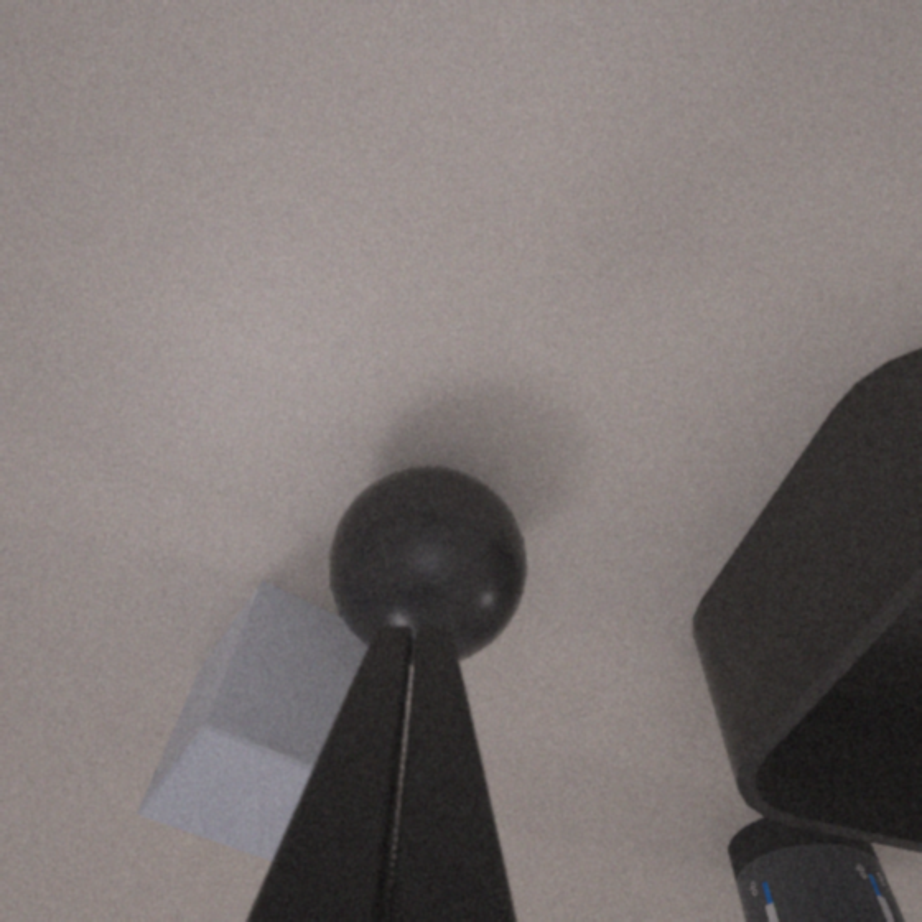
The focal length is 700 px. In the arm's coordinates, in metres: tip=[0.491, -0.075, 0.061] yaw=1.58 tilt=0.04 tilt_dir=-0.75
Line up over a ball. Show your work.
Ball: at (428, 558)
Going straight down, the gripper lands at: (444, 412)
Error right in the image ~ -0.001 m
Error up in the image ~ -0.013 m
Image right, in the arm's axes = (cos(yaw), sin(yaw)) = (cos(1.58), sin(1.58)) = (-0.009, 1.000)
Image up, in the arm's axes = (-sin(yaw), cos(yaw)) = (-1.000, -0.009)
Move = error right * image right + error up * image up = -0.001 * (-0.009, 1.000) + (-0.013) * (-1.000, -0.009) = (0.013, -0.001) m
Target = tip + move = (0.491, -0.075) + (0.013, -0.001) = (0.504, -0.076) m
Length of the move = sqrt(0.013**2 + (-0.001)**2) = 0.013 m
Lined up already (within 0.02 m)? 0.013 < 0.02, so yes
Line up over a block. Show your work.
Block: at (256, 723)
Going straight down, the gripper lands at: (444, 412)
Error right in the image ~ -0.053 m
Error up in the image ~ -0.079 m
Image right, in the arm's axes = (cos(yaw), sin(yaw)) = (cos(1.58), sin(1.58)) = (-0.009, 1.000)
Image up, in the arm's axes = (-sin(yaw), cos(yaw)) = (-1.000, -0.009)
Move = error right * image right + error up * image up = -0.053 * (-0.009, 1.000) + (-0.079) * (-1.000, -0.009) = (0.079, -0.052) m
Target = tip + move = (0.491, -0.075) + (0.079, -0.052) = (0.570, -0.127) m
Length of the move = sqrt(0.079**2 + (-0.052)**2) = 0.095 m
Lined up already (within 0.02 m)? 0.095 >= 0.02, so no
